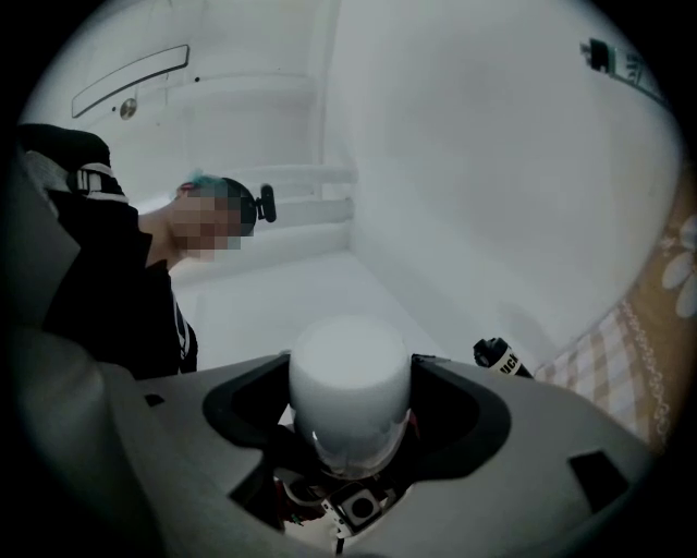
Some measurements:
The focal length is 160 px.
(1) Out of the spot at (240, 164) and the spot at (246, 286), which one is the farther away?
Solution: The spot at (240, 164)
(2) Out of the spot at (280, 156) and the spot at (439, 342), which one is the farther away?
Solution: The spot at (280, 156)
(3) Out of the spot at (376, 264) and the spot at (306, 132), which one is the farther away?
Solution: The spot at (306, 132)
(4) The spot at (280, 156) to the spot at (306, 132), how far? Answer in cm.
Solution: 33.0 centimetres
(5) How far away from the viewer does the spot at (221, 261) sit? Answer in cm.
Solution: 80.0 centimetres
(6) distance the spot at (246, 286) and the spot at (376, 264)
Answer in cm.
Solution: 72.5 centimetres
